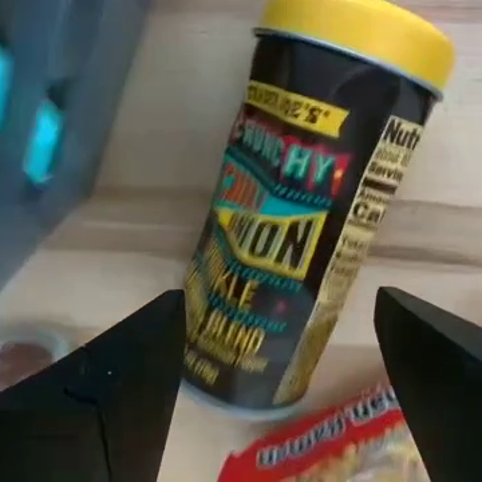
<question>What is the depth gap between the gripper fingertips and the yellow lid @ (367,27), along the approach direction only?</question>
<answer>0.008 m</answer>
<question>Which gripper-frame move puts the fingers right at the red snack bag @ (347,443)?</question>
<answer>right: 0.024 m, down: 0.064 m, forward: 0.021 m</answer>
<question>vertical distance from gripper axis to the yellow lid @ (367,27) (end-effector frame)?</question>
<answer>up: 0.066 m</answer>
